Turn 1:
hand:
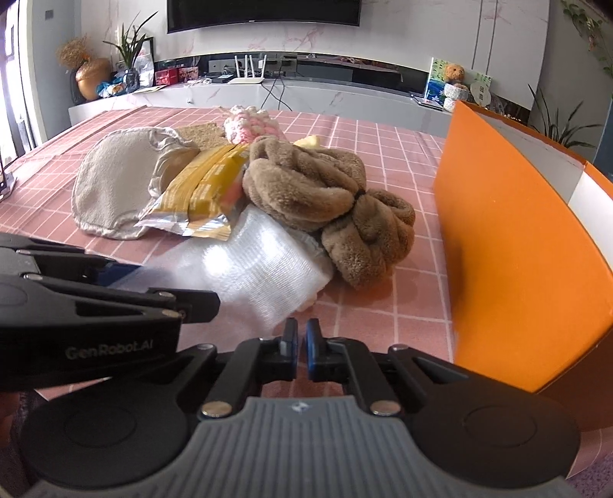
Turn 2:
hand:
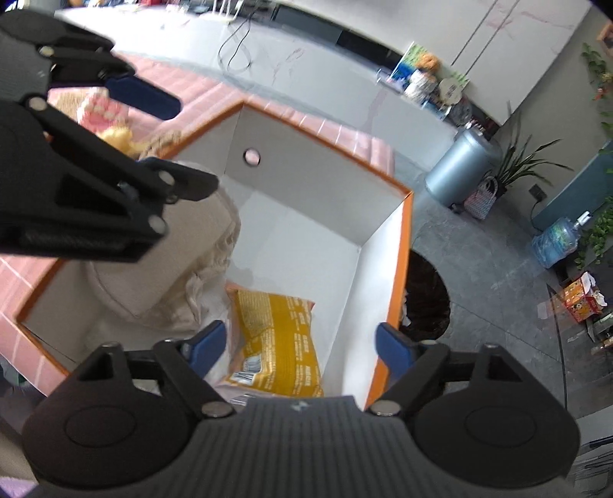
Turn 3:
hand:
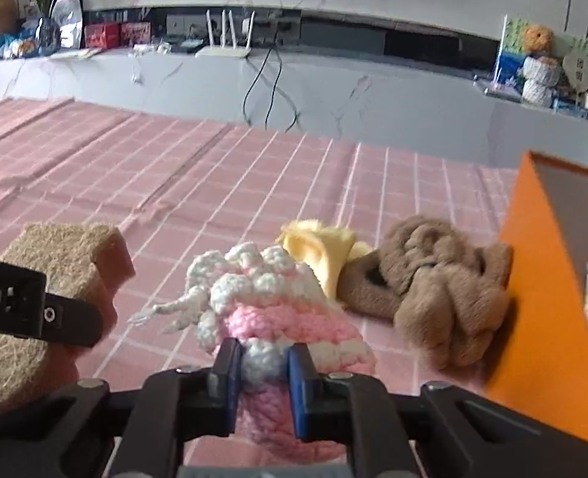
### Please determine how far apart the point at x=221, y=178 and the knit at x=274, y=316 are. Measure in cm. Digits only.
35.3

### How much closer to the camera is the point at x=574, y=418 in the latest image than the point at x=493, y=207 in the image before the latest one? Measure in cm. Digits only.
154.9

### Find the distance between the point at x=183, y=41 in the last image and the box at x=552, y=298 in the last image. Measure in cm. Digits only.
184.0

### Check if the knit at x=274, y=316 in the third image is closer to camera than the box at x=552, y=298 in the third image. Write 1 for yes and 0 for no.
1

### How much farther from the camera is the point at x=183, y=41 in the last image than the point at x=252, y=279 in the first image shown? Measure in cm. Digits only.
155.3

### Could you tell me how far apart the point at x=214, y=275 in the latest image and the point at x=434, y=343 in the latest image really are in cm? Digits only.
14.9

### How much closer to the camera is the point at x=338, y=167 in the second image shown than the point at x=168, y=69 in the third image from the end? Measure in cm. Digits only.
115.8

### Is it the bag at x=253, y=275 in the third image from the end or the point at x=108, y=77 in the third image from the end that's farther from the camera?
point at x=108, y=77 in the third image from the end

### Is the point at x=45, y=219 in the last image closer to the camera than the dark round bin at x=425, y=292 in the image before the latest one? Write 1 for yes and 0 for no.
1

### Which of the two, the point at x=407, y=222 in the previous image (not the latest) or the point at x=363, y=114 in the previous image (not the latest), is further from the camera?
point at x=363, y=114 in the previous image (not the latest)

